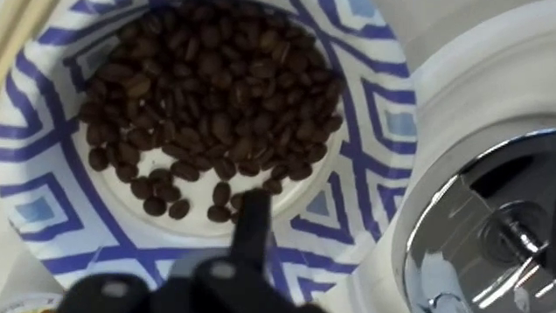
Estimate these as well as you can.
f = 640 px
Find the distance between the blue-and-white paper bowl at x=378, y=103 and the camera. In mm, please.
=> around 238 millimetres
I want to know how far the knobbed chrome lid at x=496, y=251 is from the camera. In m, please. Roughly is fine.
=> around 0.32 metres
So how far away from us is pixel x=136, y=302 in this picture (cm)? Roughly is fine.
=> around 11 centimetres
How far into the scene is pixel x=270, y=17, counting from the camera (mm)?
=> around 231 millimetres
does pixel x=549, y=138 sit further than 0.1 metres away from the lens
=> yes
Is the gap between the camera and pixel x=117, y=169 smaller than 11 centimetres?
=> no
